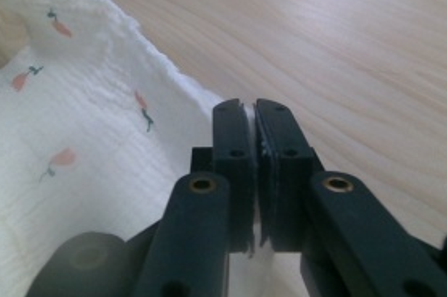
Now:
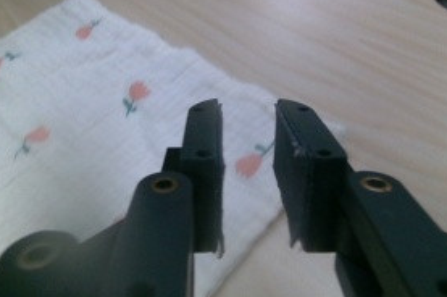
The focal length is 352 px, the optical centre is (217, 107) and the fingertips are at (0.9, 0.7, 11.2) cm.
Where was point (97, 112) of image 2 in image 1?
[120, 132]
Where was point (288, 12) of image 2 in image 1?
[334, 36]
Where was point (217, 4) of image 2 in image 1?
[256, 25]
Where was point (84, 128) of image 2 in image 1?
[109, 150]
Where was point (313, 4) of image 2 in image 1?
[363, 28]
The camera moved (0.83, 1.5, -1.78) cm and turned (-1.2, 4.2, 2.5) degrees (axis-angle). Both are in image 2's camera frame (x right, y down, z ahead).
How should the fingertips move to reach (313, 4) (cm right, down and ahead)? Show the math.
In image 1: (363, 28)
Lens distortion: small
With the camera's turn undone = (363, 28) rotated by (1.2, -4.2, -2.5) degrees = (331, 17)
Shift in x = 331 - 313 = 18 px
Pixels from centre = 331 - 217 = 114 px
Depth = (focal length * move right - pixels from centre * move ahead) / shift = (352 * 0.83 - 114 * (-1.78)) / 18 = (292.16 - (-202.92)) / 18 = 495.08 / 18 = 27.5 cm
Right of the camera = (x - centre x) * depth / focal length = (313 - 217) * 27.5 / 352 = 7.5 cm
Down from the camera = (y - centre y) * depth / focal length = (4 - 107) * 27.5 / 352 = -8.0 cm
From the fingertips = (right, down, depth) - fingertips = (7.5, -8.0, 27.5) - (0.9, 0.7, 11.2) = (6.6, -8.7, 16.3) cm
If I closed now, would that point be between the fingertips? no
